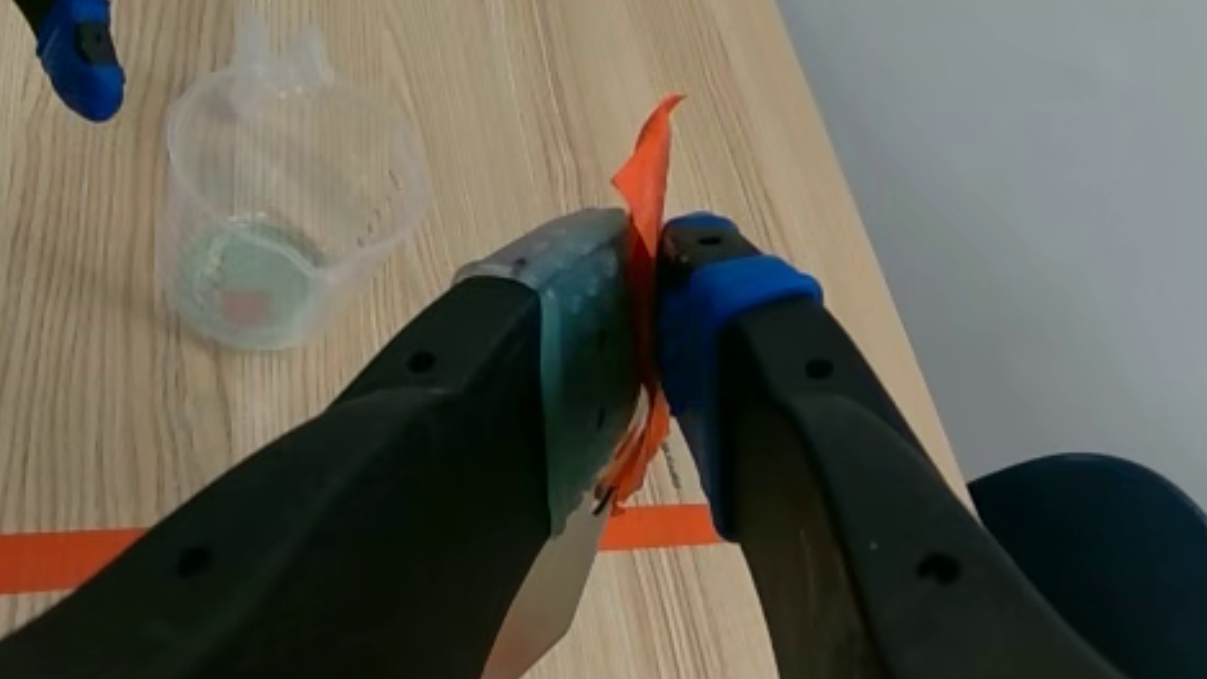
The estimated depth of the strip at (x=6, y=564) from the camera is 12 inches.
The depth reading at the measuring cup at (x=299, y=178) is 17 inches.
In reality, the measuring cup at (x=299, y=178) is 4 inches wide.
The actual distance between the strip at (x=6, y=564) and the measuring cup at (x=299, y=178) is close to 7 inches.
